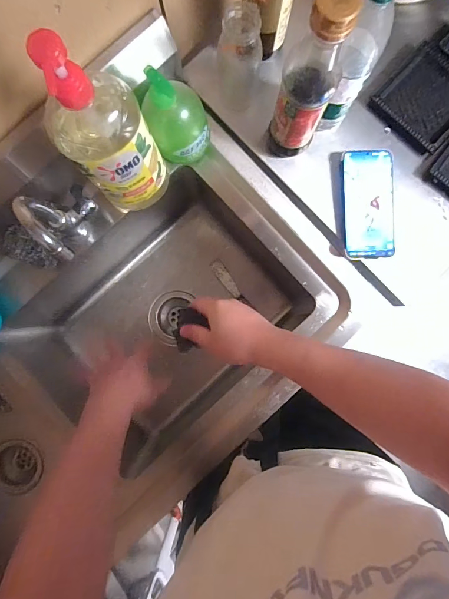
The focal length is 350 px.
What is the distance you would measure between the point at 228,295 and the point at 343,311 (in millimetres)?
298

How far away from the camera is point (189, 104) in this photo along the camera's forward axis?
0.497 metres

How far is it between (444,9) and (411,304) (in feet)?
4.153

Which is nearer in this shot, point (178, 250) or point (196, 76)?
point (196, 76)

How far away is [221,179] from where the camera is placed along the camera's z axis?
593 mm

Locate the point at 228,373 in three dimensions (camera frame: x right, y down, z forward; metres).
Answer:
(0.008, 0.154, 0.732)

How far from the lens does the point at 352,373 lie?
0.363m

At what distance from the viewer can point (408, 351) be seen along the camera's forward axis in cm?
162.3

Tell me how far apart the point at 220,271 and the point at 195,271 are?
58 millimetres

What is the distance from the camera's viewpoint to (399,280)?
1.625 m

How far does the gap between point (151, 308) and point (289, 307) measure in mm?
309

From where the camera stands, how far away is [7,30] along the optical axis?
39.8 cm

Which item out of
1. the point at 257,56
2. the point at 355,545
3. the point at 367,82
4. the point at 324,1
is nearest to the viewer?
the point at 355,545

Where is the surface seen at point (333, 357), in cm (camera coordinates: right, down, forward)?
(11.7, 6.2, 37.7)

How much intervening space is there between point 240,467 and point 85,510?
232mm

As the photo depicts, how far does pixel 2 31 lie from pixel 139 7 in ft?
0.560

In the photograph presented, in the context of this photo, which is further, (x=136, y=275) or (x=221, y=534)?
(x=136, y=275)

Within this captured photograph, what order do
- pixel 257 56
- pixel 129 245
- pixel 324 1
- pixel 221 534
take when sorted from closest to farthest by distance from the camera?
1. pixel 324 1
2. pixel 221 534
3. pixel 257 56
4. pixel 129 245

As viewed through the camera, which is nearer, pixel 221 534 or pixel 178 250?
pixel 221 534

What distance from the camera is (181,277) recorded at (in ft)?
2.659

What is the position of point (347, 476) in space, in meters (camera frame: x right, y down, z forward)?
(0.136, 0.195, 0.384)

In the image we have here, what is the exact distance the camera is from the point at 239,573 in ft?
0.964

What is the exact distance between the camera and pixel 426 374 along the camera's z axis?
0.313 metres
